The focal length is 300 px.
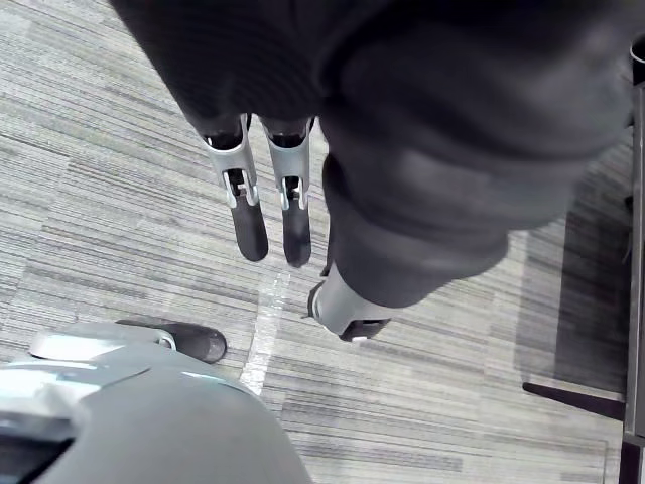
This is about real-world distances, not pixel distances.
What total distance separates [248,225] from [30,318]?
52.8 cm

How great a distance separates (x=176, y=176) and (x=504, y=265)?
0.82 m

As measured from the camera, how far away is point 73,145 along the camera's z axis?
0.52 metres

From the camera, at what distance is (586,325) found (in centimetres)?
91.9

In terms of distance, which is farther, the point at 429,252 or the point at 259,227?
the point at 259,227

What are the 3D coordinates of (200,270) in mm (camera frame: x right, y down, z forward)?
(-238, 33, 560)

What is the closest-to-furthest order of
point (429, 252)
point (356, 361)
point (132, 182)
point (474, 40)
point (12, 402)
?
point (474, 40), point (429, 252), point (12, 402), point (132, 182), point (356, 361)

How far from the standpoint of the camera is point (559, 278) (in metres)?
0.90

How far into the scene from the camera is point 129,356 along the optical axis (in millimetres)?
188

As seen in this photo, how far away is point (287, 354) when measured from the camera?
0.60 metres

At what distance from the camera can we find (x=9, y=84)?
49.2cm

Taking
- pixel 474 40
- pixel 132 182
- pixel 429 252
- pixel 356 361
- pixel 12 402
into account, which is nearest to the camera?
pixel 474 40

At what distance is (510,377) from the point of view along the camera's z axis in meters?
0.79

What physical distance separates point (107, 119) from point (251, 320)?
1.435ft

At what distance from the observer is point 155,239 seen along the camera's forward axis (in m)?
0.54

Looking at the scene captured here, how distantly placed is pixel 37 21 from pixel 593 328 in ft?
4.96

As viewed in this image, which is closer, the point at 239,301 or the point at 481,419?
the point at 239,301

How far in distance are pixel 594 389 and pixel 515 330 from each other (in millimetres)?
358

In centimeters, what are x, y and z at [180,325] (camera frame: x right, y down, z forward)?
(-26.0, 12.6, 53.5)

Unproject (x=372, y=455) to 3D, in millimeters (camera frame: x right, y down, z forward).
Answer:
(89, 423, 641)

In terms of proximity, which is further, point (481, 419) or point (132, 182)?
point (481, 419)

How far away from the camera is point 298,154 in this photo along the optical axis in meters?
0.12

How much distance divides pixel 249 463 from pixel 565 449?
3.573ft
